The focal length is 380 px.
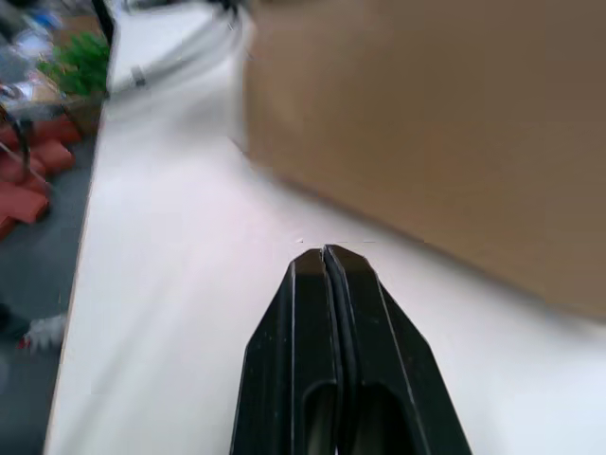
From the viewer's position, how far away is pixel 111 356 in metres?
0.171

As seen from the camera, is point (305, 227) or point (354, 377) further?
point (305, 227)

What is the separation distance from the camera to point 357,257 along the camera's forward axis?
81 mm

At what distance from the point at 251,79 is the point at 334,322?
0.151 meters

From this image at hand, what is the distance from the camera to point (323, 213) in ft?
0.695

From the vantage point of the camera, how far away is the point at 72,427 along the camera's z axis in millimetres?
150

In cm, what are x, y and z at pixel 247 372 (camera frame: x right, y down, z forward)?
(-0.8, 2.3, 6.0)

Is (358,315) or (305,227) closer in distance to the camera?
(358,315)

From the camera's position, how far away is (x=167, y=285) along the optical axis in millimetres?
196

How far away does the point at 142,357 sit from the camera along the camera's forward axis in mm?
170

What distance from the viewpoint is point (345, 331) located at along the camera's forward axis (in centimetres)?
6.3

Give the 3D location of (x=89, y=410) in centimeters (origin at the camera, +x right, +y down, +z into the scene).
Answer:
(-8.7, 7.7, 15.4)

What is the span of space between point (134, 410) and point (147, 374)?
1.5 cm

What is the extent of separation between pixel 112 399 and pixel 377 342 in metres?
0.144

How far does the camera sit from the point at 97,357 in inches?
6.74

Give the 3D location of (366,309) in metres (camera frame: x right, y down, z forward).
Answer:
(0.012, 0.015, 0.066)

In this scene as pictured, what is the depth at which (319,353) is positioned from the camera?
0.195 ft

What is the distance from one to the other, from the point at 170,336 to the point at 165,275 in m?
0.038
